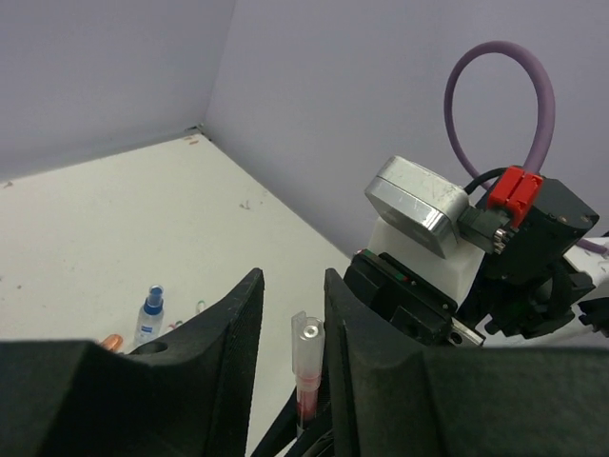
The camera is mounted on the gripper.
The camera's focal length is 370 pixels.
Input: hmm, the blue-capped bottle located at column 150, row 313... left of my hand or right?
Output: Left, as far as I can tell.
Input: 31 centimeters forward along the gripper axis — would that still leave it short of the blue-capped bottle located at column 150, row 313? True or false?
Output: False.
